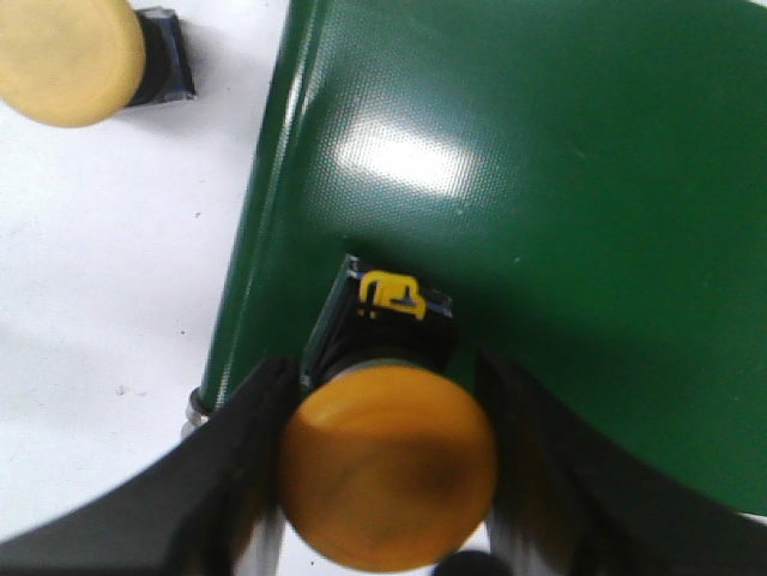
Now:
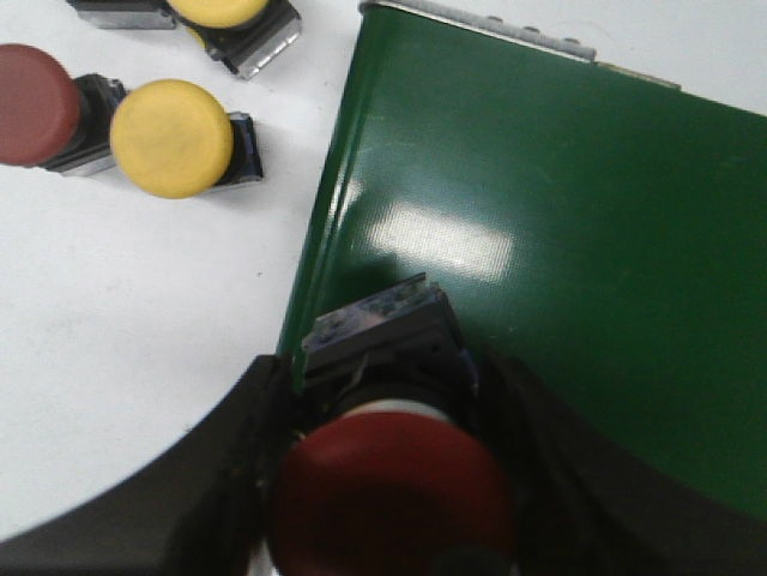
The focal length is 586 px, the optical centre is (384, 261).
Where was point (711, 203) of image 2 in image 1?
[742, 134]
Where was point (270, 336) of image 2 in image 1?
[214, 286]
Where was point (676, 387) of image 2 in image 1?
[684, 348]
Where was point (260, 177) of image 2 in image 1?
[192, 94]
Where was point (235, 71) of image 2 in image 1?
out of view
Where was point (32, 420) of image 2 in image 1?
out of view
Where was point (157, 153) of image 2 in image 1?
[40, 64]
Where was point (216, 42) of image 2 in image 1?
out of view
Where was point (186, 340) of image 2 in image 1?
[113, 292]
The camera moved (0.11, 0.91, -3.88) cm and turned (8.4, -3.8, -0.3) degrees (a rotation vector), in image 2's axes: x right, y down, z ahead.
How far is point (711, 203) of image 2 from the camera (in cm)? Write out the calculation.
Match in image 1: (742, 134)
Lens distortion: small
With the camera's turn undone = (742, 134) rotated by (-8.4, 3.8, 0.3) degrees = (790, 220)
Parallax in x = 790 - 711 = 79 px
Pixels from centre = 790 - 384 = 406 px
Depth = (focal length · move right - pixels from centre · move ahead) / parallax = (586 · 0.11 - 406 · (-3.88)) / 79 = (64.46 - (-1575.28)) / 79 = 1639.74 / 79 = 20.8 cm
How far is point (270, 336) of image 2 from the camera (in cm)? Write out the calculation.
Match in image 1: (214, 286)
Lens distortion: small
With the camera's turn undone = (214, 286) rotated by (-8.4, 3.8, 0.3) degrees = (253, 371)
Parallax in y = 371 - 336 = 35 px
Pixels from centre = 371 - 261 = 110 px
Depth = (focal length · move down - pixels from centre · move ahead) / parallax = (586 · 0.91 - 110 · (-3.88)) / 35 = (533.26 - (-426.8)) / 35 = 960.06 / 35 = 27.4 cm
